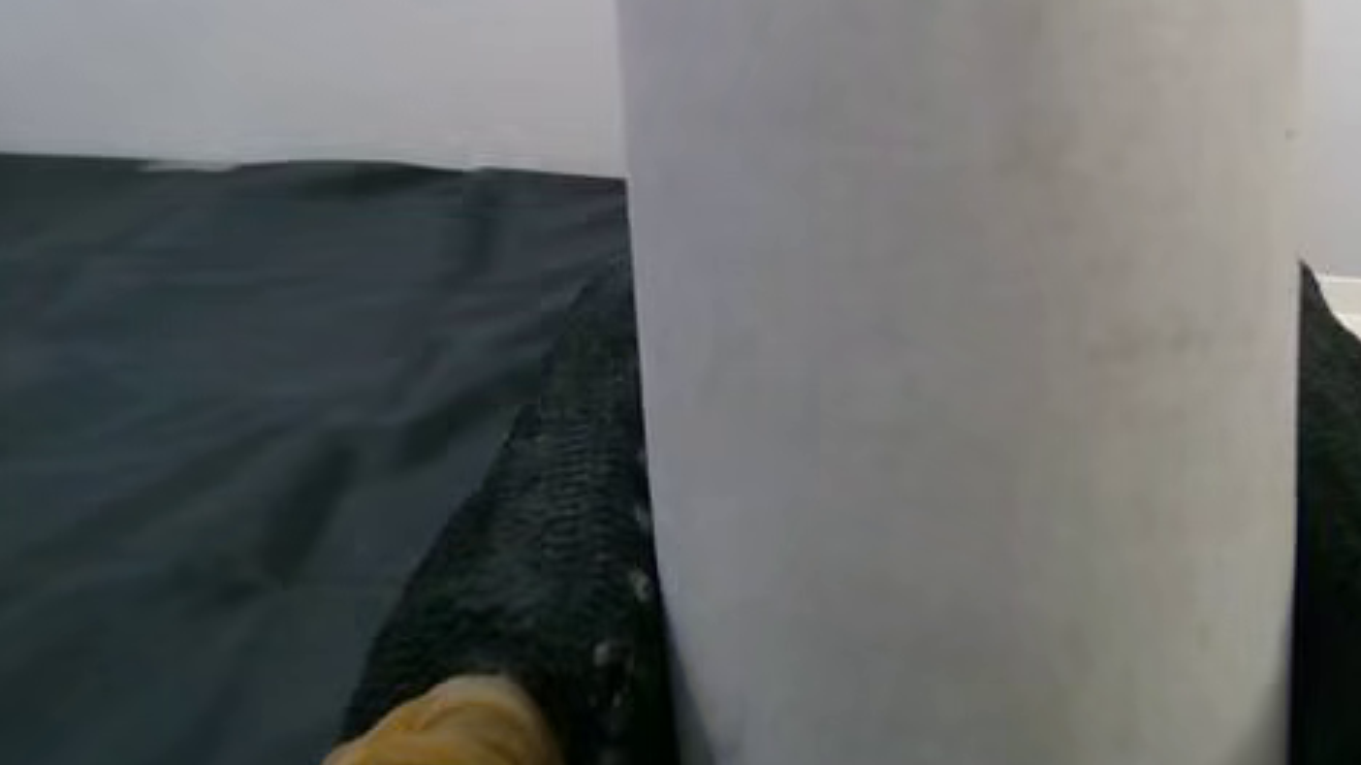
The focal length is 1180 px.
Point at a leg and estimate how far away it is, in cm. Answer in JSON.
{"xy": [949, 234], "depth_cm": 5.3}
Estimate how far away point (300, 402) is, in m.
0.402
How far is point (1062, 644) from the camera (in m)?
0.054
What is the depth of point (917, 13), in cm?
5.3
